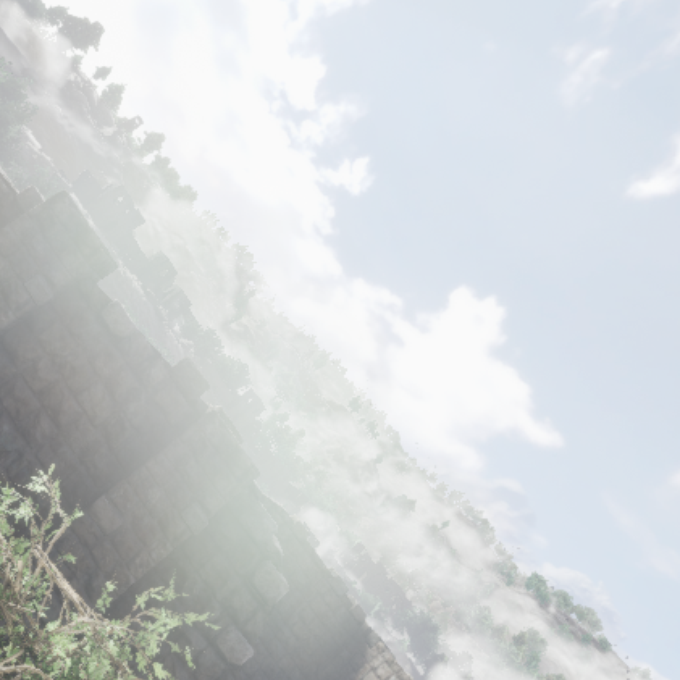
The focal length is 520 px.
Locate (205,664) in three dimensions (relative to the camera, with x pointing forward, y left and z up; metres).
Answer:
(8.47, 2.19, -5.03)

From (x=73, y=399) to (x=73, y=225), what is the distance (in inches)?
110

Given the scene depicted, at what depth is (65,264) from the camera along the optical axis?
756 cm

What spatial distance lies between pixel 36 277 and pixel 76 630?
651cm

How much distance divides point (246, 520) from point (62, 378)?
3.77m

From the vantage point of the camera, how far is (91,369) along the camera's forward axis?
8005mm

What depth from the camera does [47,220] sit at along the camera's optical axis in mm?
7497

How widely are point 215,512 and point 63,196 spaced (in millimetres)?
5561

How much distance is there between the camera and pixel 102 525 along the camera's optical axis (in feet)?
25.1

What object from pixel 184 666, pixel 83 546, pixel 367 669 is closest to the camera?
pixel 83 546

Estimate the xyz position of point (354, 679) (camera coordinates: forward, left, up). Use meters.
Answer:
(17.55, -0.23, -10.47)

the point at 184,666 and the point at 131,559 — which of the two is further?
the point at 184,666

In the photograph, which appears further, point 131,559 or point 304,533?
point 304,533

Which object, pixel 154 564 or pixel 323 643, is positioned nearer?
pixel 154 564

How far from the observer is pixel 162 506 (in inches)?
312

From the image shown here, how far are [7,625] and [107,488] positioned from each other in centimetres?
626

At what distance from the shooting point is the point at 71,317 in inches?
312

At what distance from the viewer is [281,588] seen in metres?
8.83

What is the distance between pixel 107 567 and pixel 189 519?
134 centimetres

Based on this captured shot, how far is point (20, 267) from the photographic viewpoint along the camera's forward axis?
7.36 metres

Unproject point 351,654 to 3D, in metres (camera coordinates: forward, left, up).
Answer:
(18.53, -0.15, -10.31)

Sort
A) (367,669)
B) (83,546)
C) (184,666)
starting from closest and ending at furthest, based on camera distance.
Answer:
1. (83,546)
2. (184,666)
3. (367,669)

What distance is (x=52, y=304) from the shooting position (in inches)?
309
